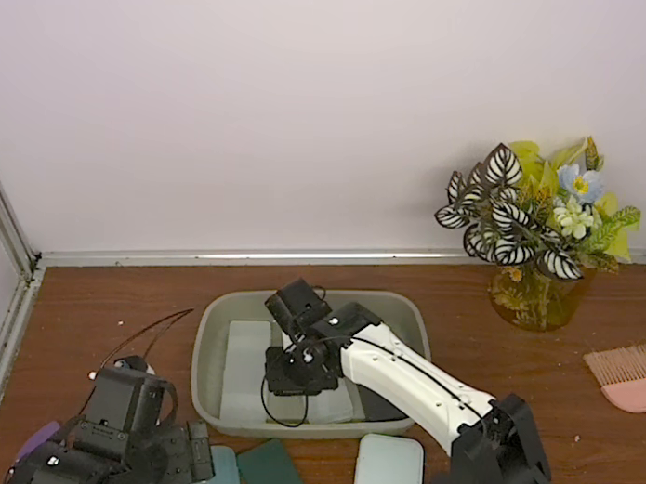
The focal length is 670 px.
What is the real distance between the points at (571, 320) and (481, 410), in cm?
54.8
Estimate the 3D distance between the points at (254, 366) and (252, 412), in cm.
8.4
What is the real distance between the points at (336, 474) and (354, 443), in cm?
5.1
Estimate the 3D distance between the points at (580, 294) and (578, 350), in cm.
9.1
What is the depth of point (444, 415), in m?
0.682
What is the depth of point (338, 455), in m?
0.980
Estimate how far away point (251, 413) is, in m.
1.006
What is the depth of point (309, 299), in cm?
85.9
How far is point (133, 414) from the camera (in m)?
0.616
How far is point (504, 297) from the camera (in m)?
1.122
